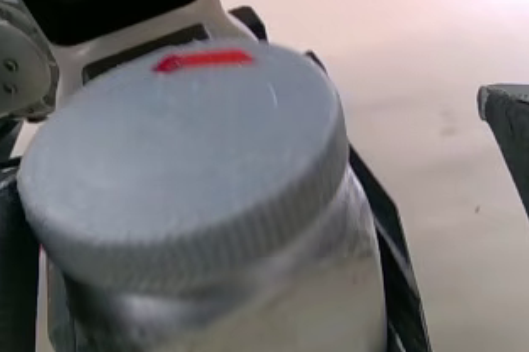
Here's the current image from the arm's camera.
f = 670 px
Q1. Which way sideways should the grey lid at 183,168 move so that it sits halfway across the photo horizontally?
A1. Right.

Q2. Is the width of the grey lid at 183,168 too great for fingers that open to 3 inches? Write 1 for yes and 0 for no.
A2. 0

